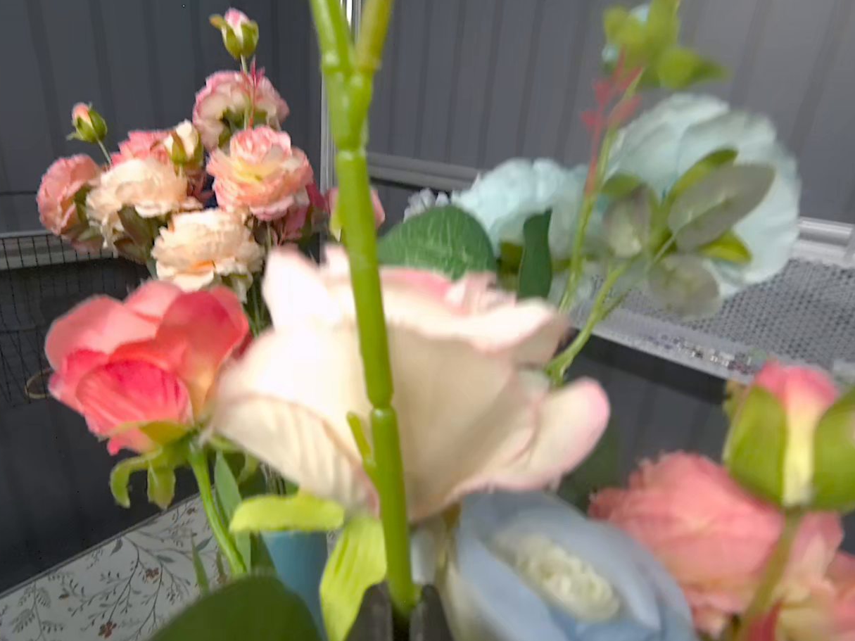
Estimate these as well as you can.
> From which side should air be blown at the pink rose at (262,169) to move it toward the photo's middle, left or right?
left
> If the camera image is displayed rotated a half-turn, which side, left or right, would the serrated leaf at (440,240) be on relative to the pink rose at (262,169)?
left
> Of the statements the serrated leaf is nearer or the pink rose at (262,169) is nearer, regarding closeness to the lens, which one holds?
the serrated leaf is nearer
> If a depth image from this camera shows near things brighter, would the pink rose at (262,169) appear brighter than the serrated leaf?
no
